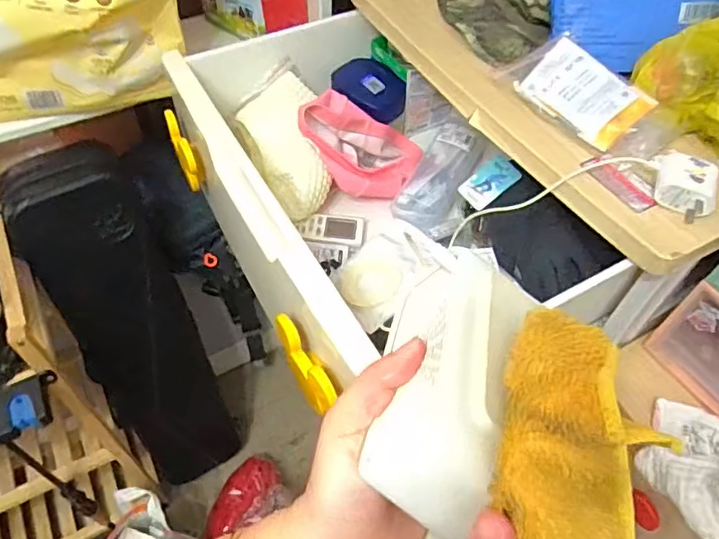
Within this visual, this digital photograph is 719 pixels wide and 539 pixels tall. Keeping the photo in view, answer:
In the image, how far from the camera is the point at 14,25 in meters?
0.646

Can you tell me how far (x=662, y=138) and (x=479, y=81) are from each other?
19.1 cm

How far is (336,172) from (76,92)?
38.1 centimetres

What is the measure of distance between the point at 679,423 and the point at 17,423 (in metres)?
0.774

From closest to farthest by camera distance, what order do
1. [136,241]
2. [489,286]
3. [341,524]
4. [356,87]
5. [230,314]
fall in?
[341,524]
[489,286]
[356,87]
[136,241]
[230,314]

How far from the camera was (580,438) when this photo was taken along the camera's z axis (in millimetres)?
194

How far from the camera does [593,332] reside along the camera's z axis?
23.6 cm

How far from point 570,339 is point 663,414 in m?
0.441

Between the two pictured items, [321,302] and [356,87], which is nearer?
[321,302]

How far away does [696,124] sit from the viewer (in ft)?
1.833

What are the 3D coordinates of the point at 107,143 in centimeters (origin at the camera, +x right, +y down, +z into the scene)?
(-42.9, -21.4, 94.5)

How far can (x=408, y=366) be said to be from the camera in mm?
255

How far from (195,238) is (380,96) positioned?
458 millimetres

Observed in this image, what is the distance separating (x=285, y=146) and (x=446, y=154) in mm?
219

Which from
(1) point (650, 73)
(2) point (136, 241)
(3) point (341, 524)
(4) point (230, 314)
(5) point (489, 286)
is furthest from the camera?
(4) point (230, 314)

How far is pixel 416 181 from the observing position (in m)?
0.729

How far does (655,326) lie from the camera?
615 millimetres

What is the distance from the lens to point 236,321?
1.302 m

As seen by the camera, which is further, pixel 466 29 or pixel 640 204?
pixel 466 29

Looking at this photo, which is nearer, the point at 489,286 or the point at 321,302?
the point at 489,286

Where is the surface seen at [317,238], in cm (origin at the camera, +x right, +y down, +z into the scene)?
(-5.3, -3.8, 69.5)

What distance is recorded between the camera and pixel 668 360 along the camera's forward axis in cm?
61.1

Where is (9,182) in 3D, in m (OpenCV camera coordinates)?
(-0.500, -0.124, 0.791)
